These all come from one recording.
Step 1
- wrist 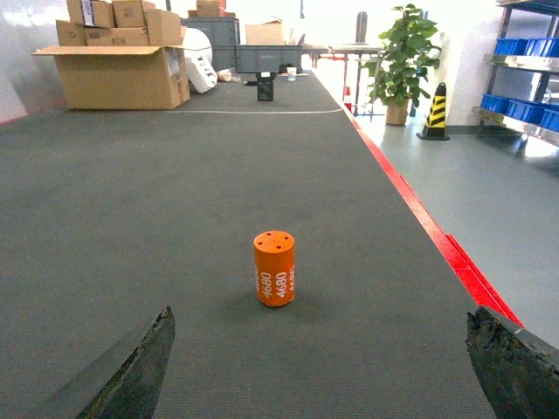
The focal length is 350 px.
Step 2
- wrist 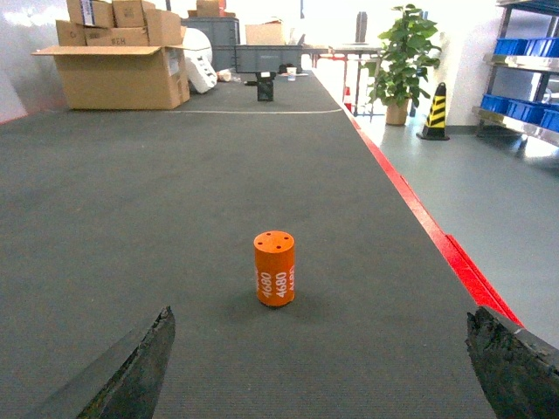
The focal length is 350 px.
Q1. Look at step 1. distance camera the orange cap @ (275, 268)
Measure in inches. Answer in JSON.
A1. {"value_in": 14.7}

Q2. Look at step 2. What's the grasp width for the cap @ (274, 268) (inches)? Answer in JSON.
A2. {"value_in": 1.7}

